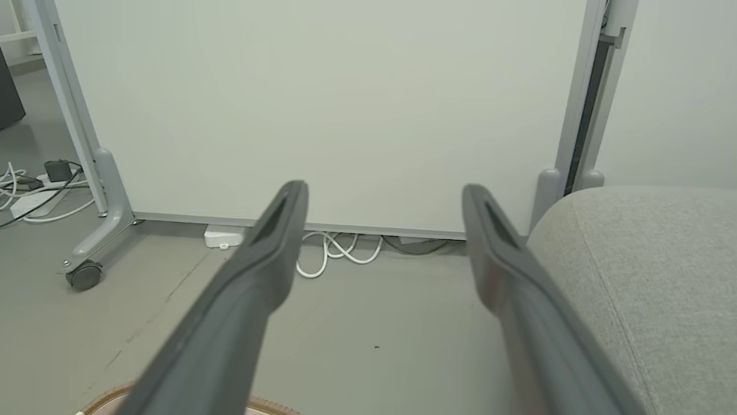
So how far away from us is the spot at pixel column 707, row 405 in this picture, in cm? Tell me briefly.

About 22.4 centimetres from the camera.

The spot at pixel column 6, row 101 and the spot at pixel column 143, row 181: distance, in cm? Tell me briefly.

roughly 149.1 centimetres

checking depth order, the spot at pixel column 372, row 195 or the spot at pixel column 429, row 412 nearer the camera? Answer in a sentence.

That's the spot at pixel column 429, row 412.

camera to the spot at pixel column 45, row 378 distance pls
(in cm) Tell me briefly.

Looks like 66.6 centimetres.

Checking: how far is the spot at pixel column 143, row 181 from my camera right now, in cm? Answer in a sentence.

It's 89.9 centimetres away.

